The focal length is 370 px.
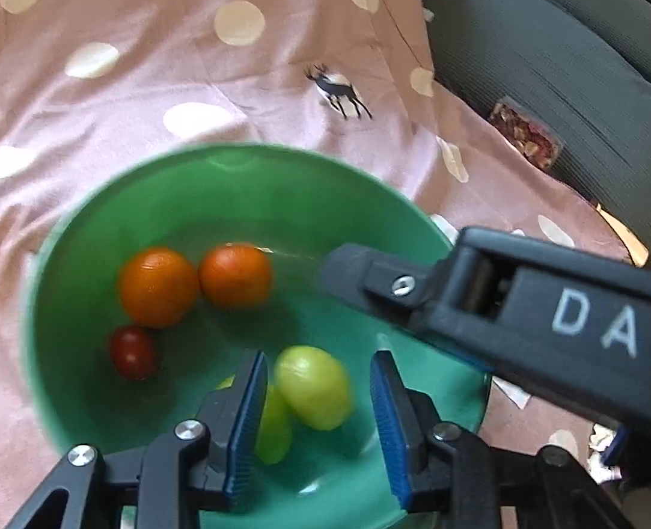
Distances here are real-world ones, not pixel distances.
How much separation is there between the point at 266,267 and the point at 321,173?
2.50 inches

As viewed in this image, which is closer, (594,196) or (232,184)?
(232,184)

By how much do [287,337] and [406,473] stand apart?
14.8cm

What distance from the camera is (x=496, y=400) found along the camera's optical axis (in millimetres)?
223

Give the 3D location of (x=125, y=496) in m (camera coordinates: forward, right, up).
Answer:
(0.062, -0.045, -0.052)

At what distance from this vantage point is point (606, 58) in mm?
447

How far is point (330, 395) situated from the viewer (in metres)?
0.17

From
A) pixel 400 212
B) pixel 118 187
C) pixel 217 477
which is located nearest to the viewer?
pixel 217 477

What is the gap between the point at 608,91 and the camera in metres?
0.44

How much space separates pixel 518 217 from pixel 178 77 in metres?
0.45

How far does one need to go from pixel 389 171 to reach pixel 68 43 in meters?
0.42

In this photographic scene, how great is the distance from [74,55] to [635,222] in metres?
0.81

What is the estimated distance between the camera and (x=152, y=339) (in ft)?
0.57

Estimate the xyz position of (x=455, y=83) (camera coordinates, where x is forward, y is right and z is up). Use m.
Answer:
(0.532, 0.215, 0.300)

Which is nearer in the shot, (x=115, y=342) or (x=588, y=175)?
(x=115, y=342)

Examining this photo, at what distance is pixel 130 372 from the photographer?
0.525 feet

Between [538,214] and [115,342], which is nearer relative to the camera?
[115,342]

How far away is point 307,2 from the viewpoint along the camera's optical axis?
40.2 cm

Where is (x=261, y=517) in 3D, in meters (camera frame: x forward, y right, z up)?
(0.133, -0.028, -0.112)

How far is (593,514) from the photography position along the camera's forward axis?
0.154 ft

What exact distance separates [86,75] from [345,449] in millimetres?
434

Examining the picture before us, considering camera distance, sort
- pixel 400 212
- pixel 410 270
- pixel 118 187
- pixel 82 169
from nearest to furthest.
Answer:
pixel 410 270 < pixel 118 187 < pixel 400 212 < pixel 82 169

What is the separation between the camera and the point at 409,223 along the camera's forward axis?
0.660 ft
